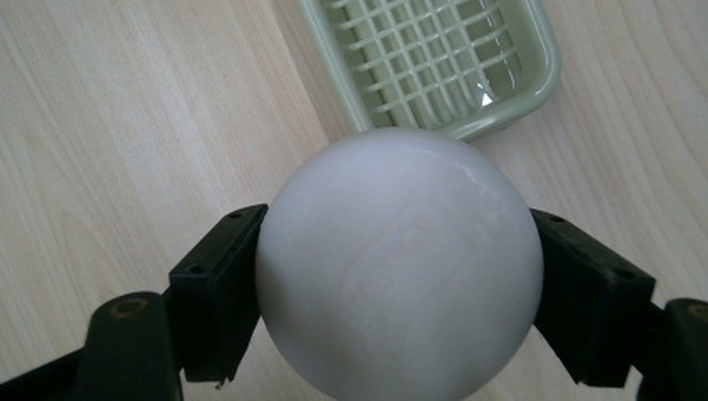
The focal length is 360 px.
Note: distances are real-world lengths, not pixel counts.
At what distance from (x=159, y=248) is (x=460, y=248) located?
0.520 ft

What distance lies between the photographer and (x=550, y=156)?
0.17m

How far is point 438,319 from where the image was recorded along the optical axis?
0.07 m

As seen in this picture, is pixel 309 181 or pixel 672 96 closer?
pixel 309 181

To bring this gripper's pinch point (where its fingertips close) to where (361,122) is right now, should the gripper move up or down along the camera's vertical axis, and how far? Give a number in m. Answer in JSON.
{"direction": "up", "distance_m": 0.036}

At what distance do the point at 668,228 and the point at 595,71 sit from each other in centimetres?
8.2

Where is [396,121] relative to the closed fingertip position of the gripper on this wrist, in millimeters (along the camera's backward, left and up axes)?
(-45, -10, 41)

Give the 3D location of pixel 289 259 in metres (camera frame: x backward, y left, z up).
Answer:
(-0.074, 0.013, -0.012)

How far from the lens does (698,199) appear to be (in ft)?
0.56

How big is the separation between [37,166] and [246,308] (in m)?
0.17

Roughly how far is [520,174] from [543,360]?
0.299 ft

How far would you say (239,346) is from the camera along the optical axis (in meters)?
0.08

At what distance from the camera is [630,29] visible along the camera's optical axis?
0.17m

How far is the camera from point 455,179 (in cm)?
7.2

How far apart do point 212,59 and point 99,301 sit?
0.434ft

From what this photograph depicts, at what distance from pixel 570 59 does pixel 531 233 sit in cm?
13.5

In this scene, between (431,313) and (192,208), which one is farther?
(192,208)

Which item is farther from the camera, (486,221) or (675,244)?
(675,244)

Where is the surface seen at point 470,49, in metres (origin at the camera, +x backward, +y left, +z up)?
(-0.157, -0.051, 0.065)

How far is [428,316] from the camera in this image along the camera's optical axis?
7.0 cm

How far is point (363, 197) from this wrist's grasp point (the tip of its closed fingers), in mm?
42

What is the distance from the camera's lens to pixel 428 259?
0.07 meters

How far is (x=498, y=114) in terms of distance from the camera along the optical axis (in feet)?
0.46

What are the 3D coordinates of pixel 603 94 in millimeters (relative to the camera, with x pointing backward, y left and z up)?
(-169, -118, 50)

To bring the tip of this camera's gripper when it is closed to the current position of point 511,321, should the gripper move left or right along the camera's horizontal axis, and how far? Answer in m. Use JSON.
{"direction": "right", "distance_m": 0.023}
